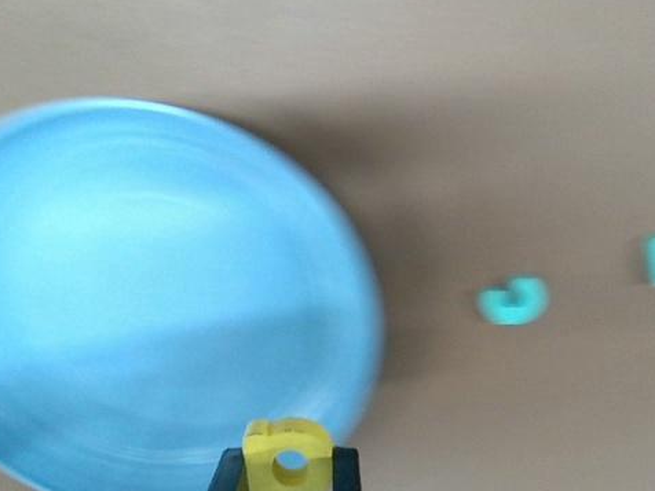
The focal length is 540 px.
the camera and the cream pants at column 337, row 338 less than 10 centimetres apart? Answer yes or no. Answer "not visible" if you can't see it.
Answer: not visible
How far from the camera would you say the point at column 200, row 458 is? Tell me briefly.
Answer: 26.1 centimetres.
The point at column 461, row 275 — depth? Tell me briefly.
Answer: Looks like 25.0 centimetres.
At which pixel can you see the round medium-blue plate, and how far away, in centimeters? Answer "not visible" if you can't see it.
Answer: column 124, row 300, 23.8 centimetres
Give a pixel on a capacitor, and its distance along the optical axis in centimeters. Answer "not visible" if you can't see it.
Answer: not visible
